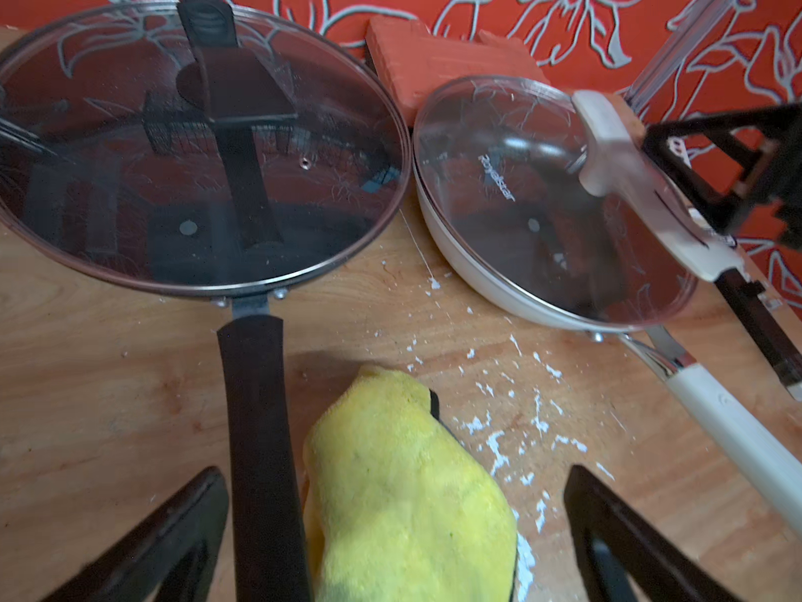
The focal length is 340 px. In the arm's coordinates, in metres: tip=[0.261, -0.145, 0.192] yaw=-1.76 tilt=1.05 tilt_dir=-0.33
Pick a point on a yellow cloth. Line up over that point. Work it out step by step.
Yellow cloth: pixel (409, 519)
Where the gripper would land: (346, 500)
Gap right in the picture ~ 0.038 m
Gap up in the picture ~ -0.008 m
Picture right, in the arm's axes = (cos(yaw), sin(yaw)) = (cos(-1.76), sin(-1.76)) = (-0.188, -0.982)
Picture up, in the arm's axes = (-sin(yaw), cos(yaw)) = (0.982, -0.188)
Move = gap right * picture right + gap up * picture up = 0.038 * (-0.188, -0.982) + (-0.008) * (0.982, -0.188) = (-0.015, -0.036) m
New position = tip + move = (0.261, -0.145) + (-0.015, -0.036) = (0.246, -0.181) m
Distance to move = sqrt((-0.015)**2 + (-0.036)**2) = 0.039 m
Lined up before moving (within 0.02 m)? 0.039 >= 0.02, so no
